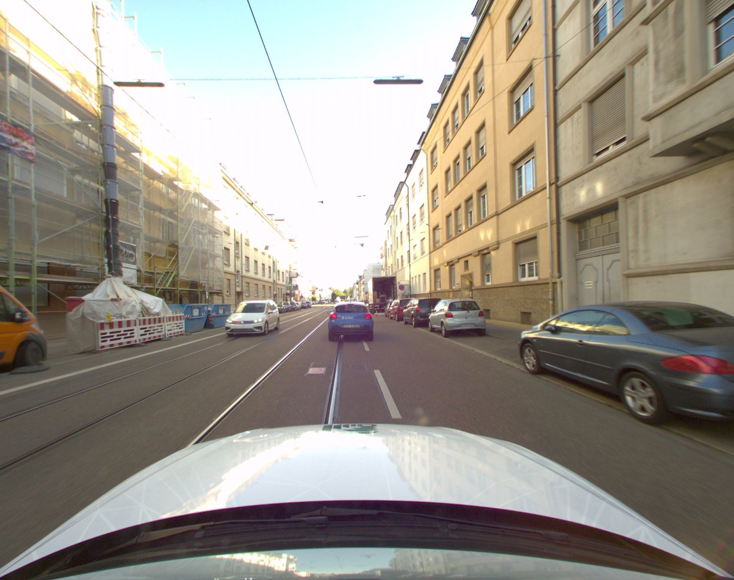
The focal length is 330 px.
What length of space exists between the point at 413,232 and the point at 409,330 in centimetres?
2262

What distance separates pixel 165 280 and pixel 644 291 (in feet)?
74.8

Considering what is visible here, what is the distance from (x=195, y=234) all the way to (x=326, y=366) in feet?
65.4

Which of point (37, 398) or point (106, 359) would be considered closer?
point (37, 398)

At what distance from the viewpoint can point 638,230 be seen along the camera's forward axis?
29.9 feet

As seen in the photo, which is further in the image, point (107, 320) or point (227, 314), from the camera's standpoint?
point (227, 314)

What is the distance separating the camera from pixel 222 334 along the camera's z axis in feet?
50.7

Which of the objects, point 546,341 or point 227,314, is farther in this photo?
point 227,314

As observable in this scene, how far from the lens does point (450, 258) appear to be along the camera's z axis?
79.1 ft

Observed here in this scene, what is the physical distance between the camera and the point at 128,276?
1551 cm

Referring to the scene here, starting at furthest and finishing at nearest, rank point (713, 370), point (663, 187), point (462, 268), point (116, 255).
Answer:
1. point (462, 268)
2. point (116, 255)
3. point (663, 187)
4. point (713, 370)

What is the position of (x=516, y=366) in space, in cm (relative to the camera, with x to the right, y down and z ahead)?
(324, 168, 756)

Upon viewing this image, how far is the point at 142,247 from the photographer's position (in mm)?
16662

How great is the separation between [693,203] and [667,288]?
190 centimetres

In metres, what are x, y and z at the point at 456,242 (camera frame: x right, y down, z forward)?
(5.84, -3.07, 22.73)

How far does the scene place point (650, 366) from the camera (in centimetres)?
422

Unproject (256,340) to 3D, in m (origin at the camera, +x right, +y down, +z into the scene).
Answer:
(-4.35, 1.97, 12.73)

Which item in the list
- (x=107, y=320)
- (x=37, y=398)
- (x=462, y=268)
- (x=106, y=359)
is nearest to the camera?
(x=37, y=398)

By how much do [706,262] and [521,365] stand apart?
422cm

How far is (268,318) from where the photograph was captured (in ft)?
50.6

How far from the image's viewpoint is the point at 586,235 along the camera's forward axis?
11785 millimetres

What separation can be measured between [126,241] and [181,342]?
657 cm

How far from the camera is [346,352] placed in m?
9.61
